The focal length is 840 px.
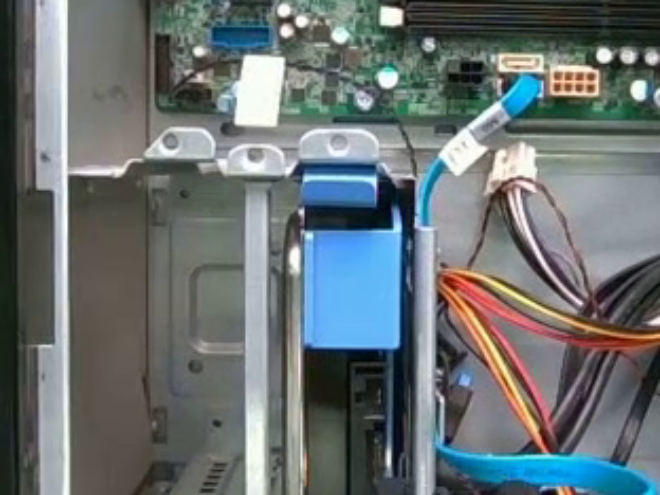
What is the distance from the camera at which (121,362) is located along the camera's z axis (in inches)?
11.85

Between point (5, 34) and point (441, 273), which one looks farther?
point (441, 273)

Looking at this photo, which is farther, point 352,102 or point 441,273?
point 352,102

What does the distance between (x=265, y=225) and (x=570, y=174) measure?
0.588 feet

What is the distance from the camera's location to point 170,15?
318 mm

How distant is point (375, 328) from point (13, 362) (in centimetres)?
7.4

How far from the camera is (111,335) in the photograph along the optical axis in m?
0.29

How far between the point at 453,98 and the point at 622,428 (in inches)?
5.88

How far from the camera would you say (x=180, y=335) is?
0.34 meters

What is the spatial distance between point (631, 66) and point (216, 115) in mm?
161

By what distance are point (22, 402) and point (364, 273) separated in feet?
0.24

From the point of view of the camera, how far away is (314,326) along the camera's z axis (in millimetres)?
186

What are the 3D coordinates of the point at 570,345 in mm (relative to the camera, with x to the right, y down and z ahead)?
(84, 34, 288)

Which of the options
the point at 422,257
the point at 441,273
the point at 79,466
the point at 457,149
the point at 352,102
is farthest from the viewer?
the point at 352,102

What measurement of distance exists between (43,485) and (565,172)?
0.739ft

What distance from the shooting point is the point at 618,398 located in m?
0.34

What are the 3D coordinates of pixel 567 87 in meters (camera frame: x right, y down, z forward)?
(0.090, -0.060, 0.307)

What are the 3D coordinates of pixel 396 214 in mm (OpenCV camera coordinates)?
(15, -7, 188)

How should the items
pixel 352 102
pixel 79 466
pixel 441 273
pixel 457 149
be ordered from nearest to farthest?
pixel 79 466
pixel 457 149
pixel 441 273
pixel 352 102

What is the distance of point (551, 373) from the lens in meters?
0.32

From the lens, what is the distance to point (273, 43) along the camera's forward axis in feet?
1.04

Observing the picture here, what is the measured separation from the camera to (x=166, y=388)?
0.35m

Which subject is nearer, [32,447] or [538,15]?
[32,447]
